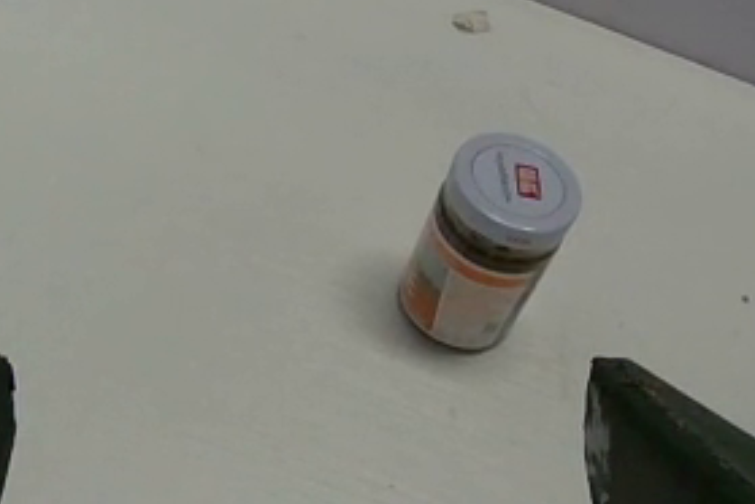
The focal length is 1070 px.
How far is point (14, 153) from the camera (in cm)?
55.1
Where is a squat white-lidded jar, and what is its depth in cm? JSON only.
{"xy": [504, 210], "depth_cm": 46.6}
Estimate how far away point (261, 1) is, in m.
0.67
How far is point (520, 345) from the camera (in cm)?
54.4
